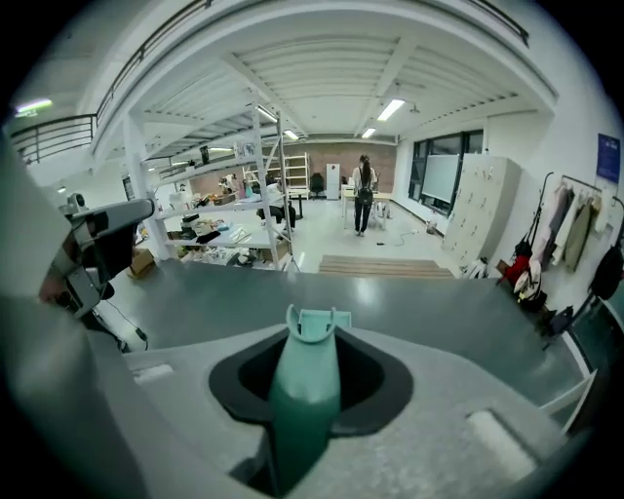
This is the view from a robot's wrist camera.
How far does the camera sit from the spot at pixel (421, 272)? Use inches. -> Approx. 68.1 inches.
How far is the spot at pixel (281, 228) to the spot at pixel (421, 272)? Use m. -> Approx. 1.974 meters.
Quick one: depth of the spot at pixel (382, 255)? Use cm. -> Approx. 238.6 centimeters.
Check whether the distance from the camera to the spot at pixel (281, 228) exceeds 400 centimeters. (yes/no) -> No.
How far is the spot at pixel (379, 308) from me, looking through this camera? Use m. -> Approx. 1.107 meters.
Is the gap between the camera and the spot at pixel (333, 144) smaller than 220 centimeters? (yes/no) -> No.
